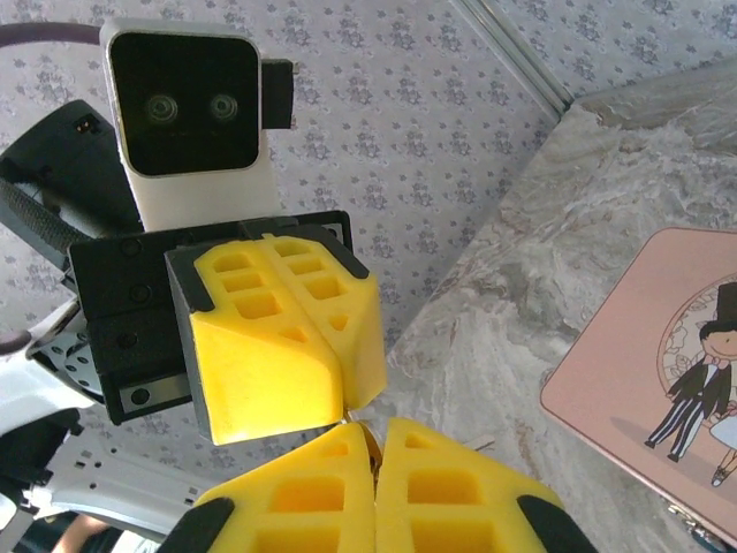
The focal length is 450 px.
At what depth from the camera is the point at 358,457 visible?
76mm

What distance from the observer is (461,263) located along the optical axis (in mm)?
744

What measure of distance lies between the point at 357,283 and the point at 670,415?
250mm

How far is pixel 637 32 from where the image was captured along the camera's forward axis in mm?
612

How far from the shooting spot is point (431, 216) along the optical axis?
2.665ft

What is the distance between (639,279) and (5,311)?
2.615ft

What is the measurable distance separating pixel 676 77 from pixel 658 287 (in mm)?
430

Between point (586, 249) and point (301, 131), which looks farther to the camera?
point (301, 131)

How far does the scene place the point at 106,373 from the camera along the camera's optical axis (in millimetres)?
150

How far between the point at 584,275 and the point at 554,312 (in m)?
0.054

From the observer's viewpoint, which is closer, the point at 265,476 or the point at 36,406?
the point at 265,476

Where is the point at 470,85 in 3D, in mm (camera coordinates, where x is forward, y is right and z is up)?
(787, 177, 336)

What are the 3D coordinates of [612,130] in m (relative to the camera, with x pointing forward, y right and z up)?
(0.637, 0.346, 0.209)

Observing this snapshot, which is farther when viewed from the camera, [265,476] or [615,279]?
[615,279]

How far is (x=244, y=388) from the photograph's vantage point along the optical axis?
0.103m

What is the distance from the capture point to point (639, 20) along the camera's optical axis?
59.5 centimetres

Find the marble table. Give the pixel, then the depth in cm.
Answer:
[599, 173], 60.1 cm

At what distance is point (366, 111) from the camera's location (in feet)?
2.438
